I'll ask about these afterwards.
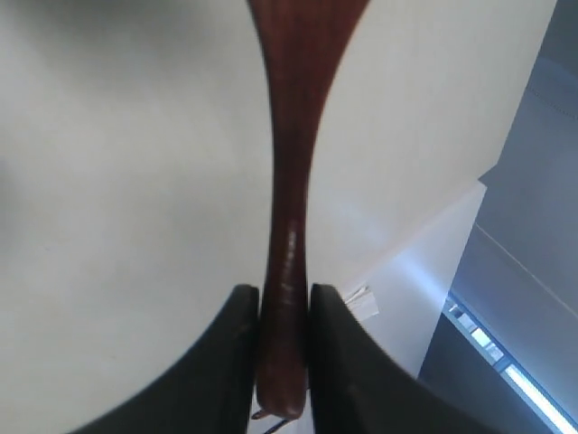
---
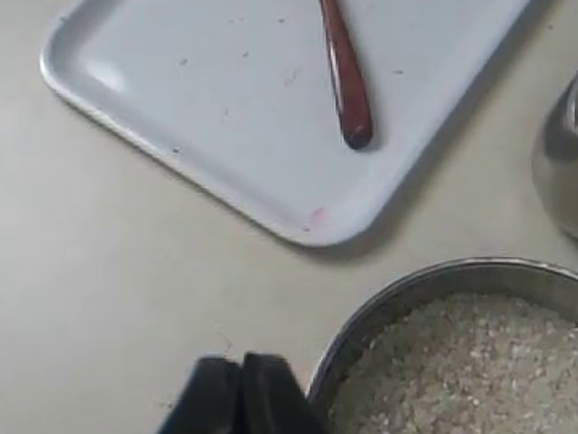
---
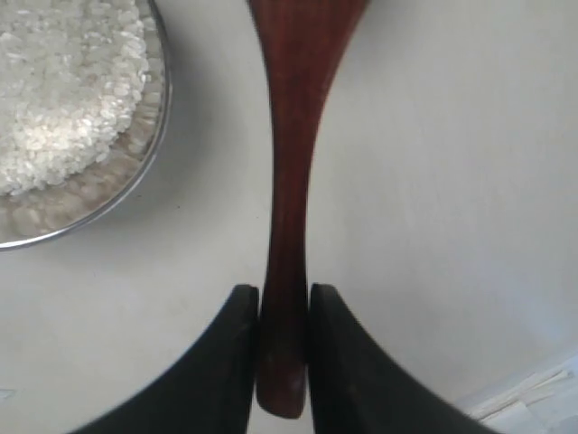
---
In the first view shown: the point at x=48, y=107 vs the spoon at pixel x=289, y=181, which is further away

the point at x=48, y=107

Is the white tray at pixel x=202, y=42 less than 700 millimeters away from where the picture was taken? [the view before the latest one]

yes

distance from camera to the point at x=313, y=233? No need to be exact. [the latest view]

295 millimeters

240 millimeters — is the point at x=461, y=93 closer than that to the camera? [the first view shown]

no

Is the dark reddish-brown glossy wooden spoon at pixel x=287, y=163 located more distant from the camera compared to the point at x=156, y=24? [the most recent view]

no

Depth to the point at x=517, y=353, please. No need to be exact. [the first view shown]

1770 millimeters

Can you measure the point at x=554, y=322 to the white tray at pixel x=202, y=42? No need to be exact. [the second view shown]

219 millimeters

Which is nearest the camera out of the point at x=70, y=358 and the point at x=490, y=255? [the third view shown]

the point at x=70, y=358

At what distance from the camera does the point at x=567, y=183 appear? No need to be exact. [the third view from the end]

965 millimeters

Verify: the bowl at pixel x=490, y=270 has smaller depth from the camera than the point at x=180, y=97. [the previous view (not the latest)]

yes

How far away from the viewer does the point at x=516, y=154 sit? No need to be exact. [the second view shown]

372 millimeters

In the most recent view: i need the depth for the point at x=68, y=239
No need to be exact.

250 millimeters

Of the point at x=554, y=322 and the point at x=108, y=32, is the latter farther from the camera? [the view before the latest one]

yes

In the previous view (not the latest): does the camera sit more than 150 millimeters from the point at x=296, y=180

yes

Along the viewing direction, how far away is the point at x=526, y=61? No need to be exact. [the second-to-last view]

391 millimeters

